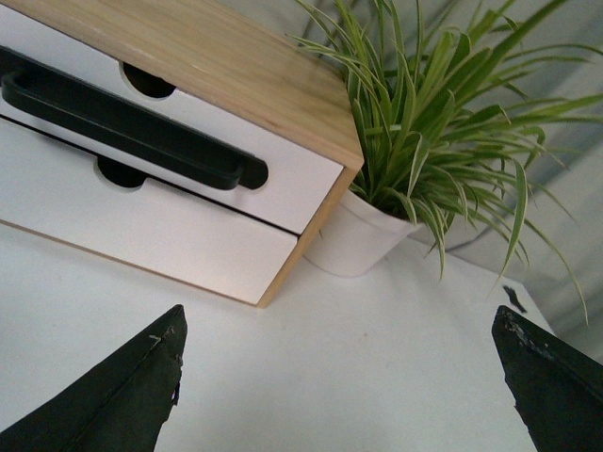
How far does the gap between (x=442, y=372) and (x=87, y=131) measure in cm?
47.4

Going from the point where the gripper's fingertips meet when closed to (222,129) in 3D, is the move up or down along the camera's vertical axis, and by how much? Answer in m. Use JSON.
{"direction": "up", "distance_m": 0.098}

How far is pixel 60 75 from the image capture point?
0.834 feet

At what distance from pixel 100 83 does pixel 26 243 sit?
18.7cm

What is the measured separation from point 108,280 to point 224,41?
256 mm

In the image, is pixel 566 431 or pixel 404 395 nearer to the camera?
pixel 566 431

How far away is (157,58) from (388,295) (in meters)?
0.433

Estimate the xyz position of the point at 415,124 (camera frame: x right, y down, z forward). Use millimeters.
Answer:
(126, -117, 413)

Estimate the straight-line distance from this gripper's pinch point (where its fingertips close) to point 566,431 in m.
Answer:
0.056

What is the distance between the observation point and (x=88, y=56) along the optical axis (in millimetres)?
251

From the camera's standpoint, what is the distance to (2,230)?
1.139 ft

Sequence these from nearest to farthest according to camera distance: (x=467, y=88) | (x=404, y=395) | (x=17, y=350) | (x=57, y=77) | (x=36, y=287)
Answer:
(x=57, y=77) < (x=17, y=350) < (x=36, y=287) < (x=467, y=88) < (x=404, y=395)

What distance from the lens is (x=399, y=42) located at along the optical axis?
42.0cm

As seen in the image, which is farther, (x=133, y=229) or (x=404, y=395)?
(x=404, y=395)

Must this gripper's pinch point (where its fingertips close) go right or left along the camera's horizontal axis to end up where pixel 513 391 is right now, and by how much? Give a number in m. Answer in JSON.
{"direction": "right", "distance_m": 0.045}

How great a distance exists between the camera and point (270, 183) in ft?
1.015

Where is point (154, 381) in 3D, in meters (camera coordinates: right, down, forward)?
(-0.032, 0.033, 0.081)

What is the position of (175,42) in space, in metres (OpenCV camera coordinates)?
(-0.100, -0.149, 0.295)

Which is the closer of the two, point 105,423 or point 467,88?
point 105,423

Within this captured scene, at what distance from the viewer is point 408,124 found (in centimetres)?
40.8

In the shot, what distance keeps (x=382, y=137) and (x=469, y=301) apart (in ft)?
1.194

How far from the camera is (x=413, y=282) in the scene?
61.2 cm

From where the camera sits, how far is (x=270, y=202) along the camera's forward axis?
32.2 cm

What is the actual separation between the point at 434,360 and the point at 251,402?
0.272 m

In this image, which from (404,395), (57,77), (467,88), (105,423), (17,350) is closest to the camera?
(105,423)

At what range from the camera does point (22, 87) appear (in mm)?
239

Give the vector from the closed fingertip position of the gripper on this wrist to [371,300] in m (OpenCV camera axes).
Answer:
(0.090, 0.077, 0.428)
